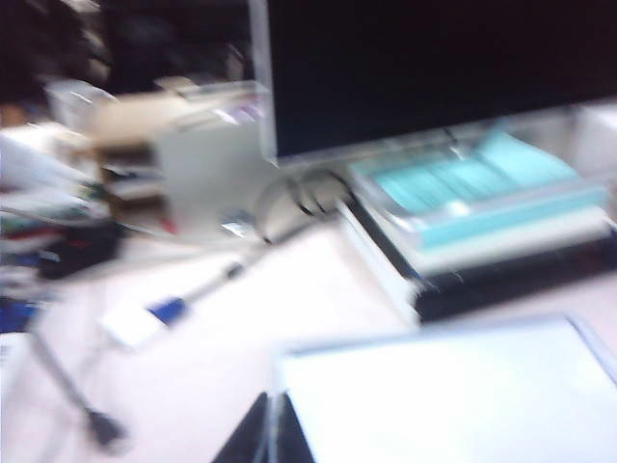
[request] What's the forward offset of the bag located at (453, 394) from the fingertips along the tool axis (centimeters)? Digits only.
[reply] 21.2
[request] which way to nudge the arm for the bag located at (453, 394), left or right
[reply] right
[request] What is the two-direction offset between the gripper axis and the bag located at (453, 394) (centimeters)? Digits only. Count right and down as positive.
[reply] [13.0, 24.1]
